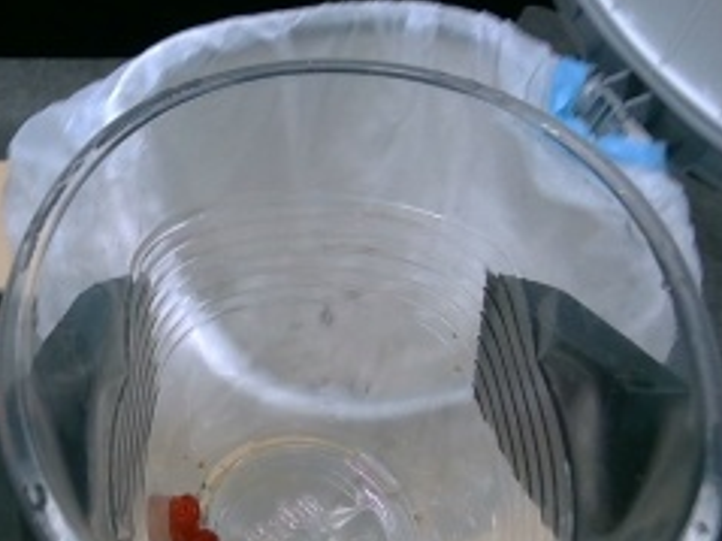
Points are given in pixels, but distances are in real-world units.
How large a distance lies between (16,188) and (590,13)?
9.73 inches

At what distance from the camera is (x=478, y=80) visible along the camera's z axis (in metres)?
0.319

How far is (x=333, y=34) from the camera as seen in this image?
296 mm

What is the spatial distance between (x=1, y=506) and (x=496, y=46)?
0.292 m

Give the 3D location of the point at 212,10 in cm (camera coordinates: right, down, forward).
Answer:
(-25.5, -44.7, 110.7)

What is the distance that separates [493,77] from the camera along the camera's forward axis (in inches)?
12.13

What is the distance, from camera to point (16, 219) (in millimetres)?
253

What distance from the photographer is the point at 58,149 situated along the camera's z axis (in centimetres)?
22.8

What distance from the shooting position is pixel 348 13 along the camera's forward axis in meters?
0.296

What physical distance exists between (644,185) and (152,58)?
194 mm

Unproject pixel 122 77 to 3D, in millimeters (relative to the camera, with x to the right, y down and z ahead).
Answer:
(-91, -74, 241)

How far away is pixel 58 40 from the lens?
1092mm

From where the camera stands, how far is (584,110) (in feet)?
0.946
